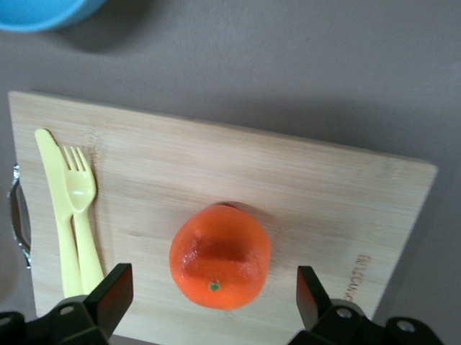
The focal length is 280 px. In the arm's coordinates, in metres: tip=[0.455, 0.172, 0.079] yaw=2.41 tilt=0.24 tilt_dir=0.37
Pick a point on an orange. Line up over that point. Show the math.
Orange: pixel (220, 251)
Where the gripper would land: (220, 259)
Gap right in the picture ≈ -0.001 m
Gap up in the picture ≈ 0.006 m
Picture right, in the arm's axes = (cos(yaw), sin(yaw)) = (cos(2.41), sin(2.41)) = (-0.744, 0.668)
Picture up, in the arm's axes = (-sin(yaw), cos(yaw)) = (-0.668, -0.744)
Move = gap right * picture right + gap up * picture up = -0.001 * (-0.744, 0.668) + 0.006 * (-0.668, -0.744) = (-0.003, -0.005) m
New position = tip + move = (0.455, 0.172) + (-0.003, -0.005) = (0.452, 0.167) m
Distance to move = sqrt((-0.003)^2 + (-0.005)^2) = 0.006 m
Lined up before moving (within 0.02 m)? 0.006 < 0.02, so yes
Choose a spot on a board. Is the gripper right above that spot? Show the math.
Board: pixel (336, 208)
Where the gripper would land: (220, 259)
Gap right in the picture ≈ 0.085 m
Gap up in the picture ≈ 0.017 m
Picture right, in the arm's axes = (cos(yaw), sin(yaw)) = (cos(2.41), sin(2.41)) = (-0.744, 0.668)
Picture up, in the arm's axes = (-sin(yaw), cos(yaw)) = (-0.668, -0.744)
Move = gap right * picture right + gap up * picture up = 0.085 * (-0.744, 0.668) + 0.017 * (-0.668, -0.744) = (-0.075, 0.044) m
New position = tip + move = (0.455, 0.172) + (-0.075, 0.044) = (0.380, 0.216) m
Distance to move = sqrt((-0.075)^2 + 0.044^2) = 0.087 m
Lined up (within 0.02 m)? 0.087 >= 0.02, so no
